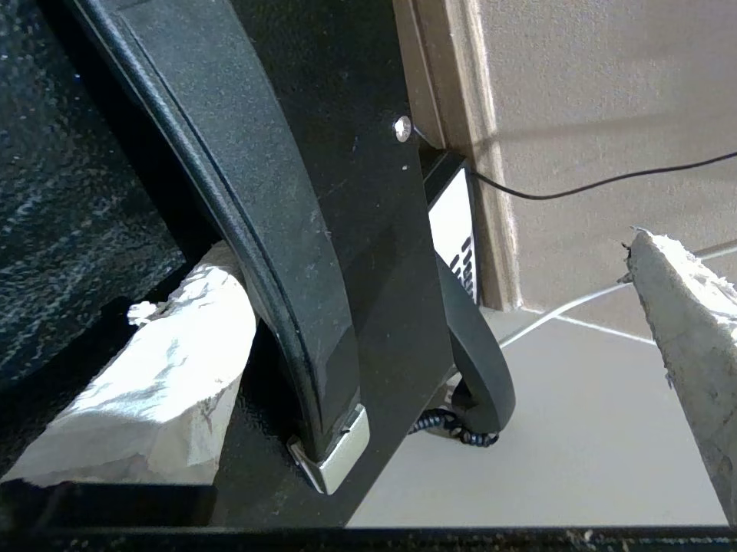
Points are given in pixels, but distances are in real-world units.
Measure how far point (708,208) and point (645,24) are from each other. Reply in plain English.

They're about 15.6 cm apart.

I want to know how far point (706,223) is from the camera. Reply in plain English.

Roughly 38.4 cm.

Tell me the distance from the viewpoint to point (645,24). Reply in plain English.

Depth: 31.9 cm.

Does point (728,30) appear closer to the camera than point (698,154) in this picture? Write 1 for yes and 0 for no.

1

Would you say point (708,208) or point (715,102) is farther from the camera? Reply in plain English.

I'd go with point (708,208).

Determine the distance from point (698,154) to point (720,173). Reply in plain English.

Roughly 2.2 cm.

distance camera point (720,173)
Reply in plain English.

Estimated at 35.2 cm.

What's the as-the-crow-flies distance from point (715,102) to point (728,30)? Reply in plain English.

roughly 4.8 cm

